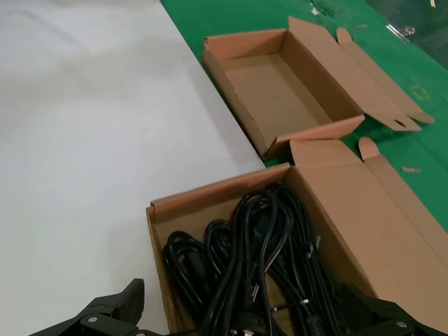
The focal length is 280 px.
| the empty box @ (x=280, y=92) z-depth | 51.1cm |
| the surface at (x=342, y=20) z-depth | 70.8cm |
| the surface at (x=213, y=105) z-depth | 45.3cm |
| the surface at (x=76, y=171) z-depth | 34.6cm |
| the surface at (x=316, y=132) z-depth | 40.2cm |
| the surface at (x=325, y=109) z-depth | 50.5cm |
| less depth (the surface at (x=246, y=76) vs the surface at (x=359, y=286)) | the surface at (x=359, y=286) |
